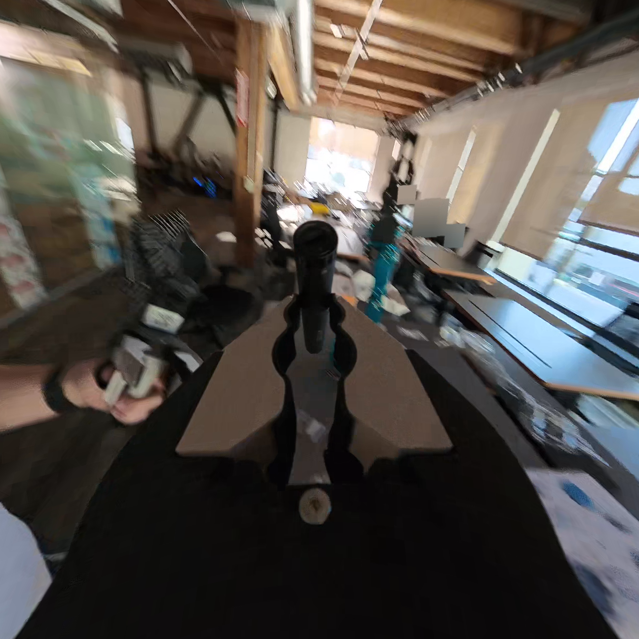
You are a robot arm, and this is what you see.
true distance pixel (71, 488) to the blue robot arm model at (380, 276)	1.69 m
true distance pixel (39, 38) to pixel (455, 11)	4.31 m
true distance pixel (600, 184) to pixel (103, 187)	5.81 m
true distance pixel (472, 91) to pixel (479, 365)	5.93 m
distance to pixel (71, 488) minus distance to the blue robot arm model at (380, 276)	0.76 m
front-most of pixel (472, 91), pixel (600, 184)	pixel (600, 184)
pixel (479, 365) depth from viewpoint	0.74 m
pixel (39, 38) camera range	2.19 m
